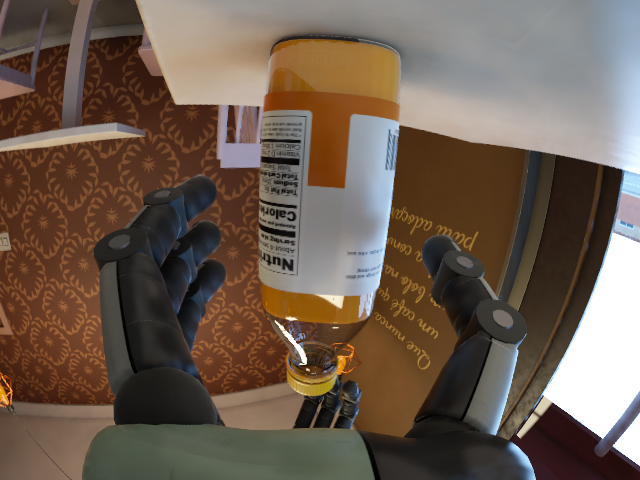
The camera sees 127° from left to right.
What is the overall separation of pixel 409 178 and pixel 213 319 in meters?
1.667

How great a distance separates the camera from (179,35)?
0.106 m

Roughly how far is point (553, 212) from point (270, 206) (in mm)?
939

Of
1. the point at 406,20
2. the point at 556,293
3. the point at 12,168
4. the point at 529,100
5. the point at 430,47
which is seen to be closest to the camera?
the point at 406,20

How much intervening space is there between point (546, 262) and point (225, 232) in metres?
1.773

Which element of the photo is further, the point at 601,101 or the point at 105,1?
the point at 105,1

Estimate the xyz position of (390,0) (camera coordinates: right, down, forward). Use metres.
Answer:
(0.025, -0.084, 0.075)

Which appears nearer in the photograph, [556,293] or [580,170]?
[580,170]

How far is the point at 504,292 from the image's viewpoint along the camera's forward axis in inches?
32.47

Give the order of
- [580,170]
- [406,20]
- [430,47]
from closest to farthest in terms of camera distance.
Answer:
1. [406,20]
2. [430,47]
3. [580,170]

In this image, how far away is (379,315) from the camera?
163.0 cm

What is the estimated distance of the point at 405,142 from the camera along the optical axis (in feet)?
4.342

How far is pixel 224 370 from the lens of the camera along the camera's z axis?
2197mm

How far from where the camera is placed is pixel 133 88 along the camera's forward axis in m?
1.319

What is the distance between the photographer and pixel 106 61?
3.854ft

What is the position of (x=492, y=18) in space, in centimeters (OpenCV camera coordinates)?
(6.2, -7.9, 6.9)

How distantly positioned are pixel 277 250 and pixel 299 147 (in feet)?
0.175

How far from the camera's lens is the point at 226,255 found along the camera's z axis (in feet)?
6.286

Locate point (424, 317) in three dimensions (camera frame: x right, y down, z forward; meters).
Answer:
(0.498, 0.370, 1.288)

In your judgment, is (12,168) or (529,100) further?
(12,168)

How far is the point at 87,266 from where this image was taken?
59.01 inches

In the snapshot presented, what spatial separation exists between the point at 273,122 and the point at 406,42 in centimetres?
7.7

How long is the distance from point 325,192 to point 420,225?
4.072ft
